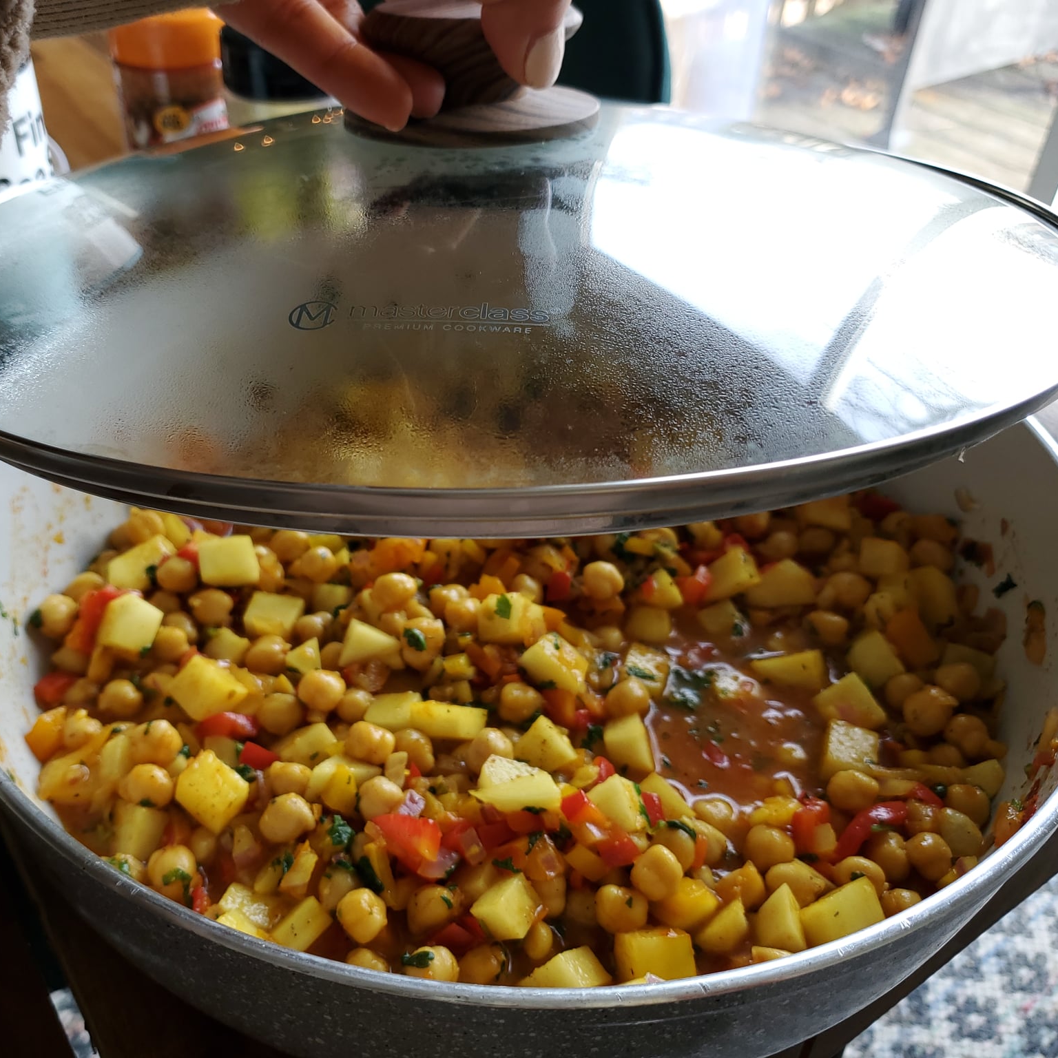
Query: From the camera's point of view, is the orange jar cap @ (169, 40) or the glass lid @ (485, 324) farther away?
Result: the orange jar cap
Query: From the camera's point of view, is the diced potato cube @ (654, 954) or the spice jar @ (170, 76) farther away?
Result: the spice jar
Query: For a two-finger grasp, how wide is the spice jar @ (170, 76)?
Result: 4.6 centimeters
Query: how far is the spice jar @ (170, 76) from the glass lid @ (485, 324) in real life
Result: 35.0 centimeters
